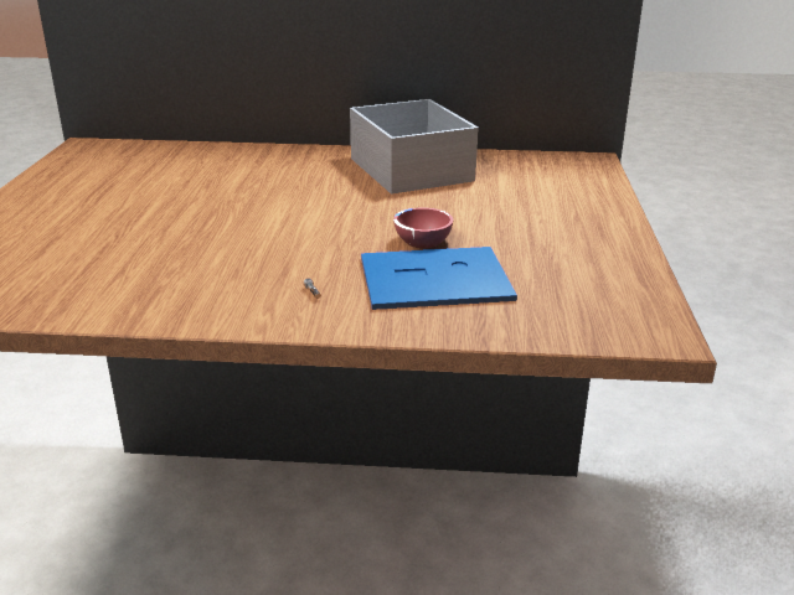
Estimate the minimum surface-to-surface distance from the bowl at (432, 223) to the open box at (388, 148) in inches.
~6 inches.
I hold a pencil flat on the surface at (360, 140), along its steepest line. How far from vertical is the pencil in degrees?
~0°.
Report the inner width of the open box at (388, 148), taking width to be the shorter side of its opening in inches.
~6 inches.
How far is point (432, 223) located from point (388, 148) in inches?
~7 inches.
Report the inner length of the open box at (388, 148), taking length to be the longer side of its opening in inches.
~7 inches.
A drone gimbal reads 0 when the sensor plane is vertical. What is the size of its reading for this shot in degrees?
~28°.
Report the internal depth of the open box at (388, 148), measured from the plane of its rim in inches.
~3 inches.
